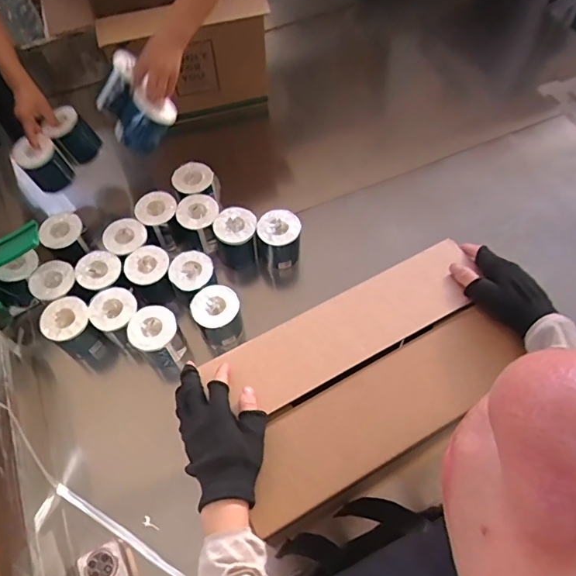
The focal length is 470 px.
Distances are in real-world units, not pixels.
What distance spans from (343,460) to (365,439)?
3.5cm

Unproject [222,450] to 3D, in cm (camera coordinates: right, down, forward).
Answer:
(-6.6, 16.2, 46.6)

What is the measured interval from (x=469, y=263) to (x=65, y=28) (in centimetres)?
121.7

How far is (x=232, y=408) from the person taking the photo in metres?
0.506

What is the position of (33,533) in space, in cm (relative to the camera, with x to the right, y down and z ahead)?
(-40.3, 39.0, 73.1)

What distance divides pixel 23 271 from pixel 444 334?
35.63 inches

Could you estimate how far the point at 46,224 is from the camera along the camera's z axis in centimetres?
108.3

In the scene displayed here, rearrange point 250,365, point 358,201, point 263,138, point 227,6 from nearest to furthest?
point 250,365, point 227,6, point 358,201, point 263,138

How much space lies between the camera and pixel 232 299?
0.994 meters

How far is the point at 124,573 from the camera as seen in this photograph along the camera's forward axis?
82.7 centimetres

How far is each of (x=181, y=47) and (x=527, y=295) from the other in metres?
0.830

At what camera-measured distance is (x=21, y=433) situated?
2.741 feet

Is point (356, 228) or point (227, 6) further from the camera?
point (356, 228)

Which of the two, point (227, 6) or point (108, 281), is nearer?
point (108, 281)

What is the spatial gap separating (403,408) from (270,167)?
4.713ft

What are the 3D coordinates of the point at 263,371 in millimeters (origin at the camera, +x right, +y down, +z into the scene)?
(-27, 96, 536)

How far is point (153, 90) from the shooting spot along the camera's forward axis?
1.024 metres

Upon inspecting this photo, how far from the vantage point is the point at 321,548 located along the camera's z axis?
1.780 ft

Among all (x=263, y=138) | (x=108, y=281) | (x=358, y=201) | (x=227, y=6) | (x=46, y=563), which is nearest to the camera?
(x=46, y=563)

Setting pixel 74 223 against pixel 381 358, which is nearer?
pixel 381 358

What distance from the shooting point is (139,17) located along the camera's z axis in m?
1.016

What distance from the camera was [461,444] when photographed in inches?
4.13

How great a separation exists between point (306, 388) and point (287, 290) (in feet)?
2.418
